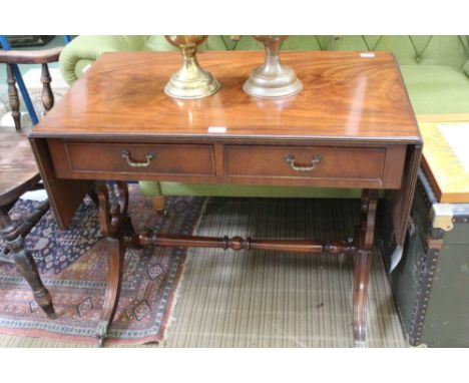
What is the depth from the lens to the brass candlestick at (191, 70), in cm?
111.5
